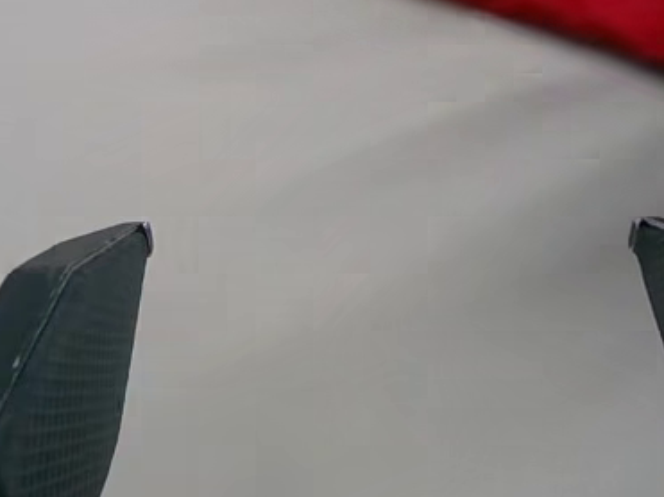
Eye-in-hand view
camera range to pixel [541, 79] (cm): 30.3
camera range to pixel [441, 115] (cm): 27.2
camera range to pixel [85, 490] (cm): 7.4
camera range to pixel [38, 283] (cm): 7.1
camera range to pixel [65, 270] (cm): 7.3
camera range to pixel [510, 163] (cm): 25.6
